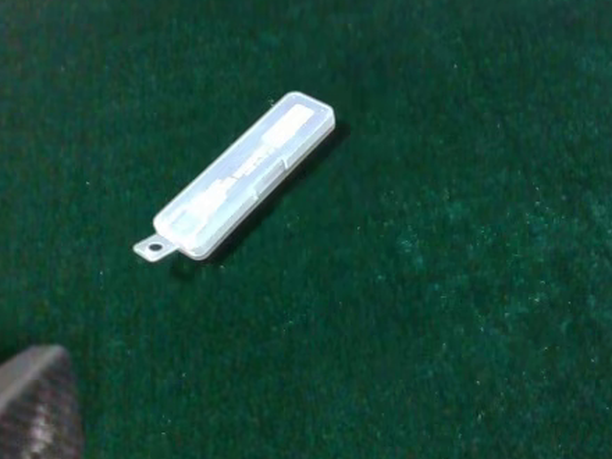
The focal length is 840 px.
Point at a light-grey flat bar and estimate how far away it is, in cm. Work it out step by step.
Pixel: (238, 177)
Endpoints: (214, 160), (260, 205)
Apparent span = √((260 − 214)² + (205 − 160)²) = 64 px
Actual span ≈ 3.9 cm
Depth = focal length × actual span ÷ apparent span = 840 × 3.9 ÷ 64 = 51.2 cm
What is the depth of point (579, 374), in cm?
41.2
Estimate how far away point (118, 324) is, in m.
0.445
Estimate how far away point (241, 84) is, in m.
0.561
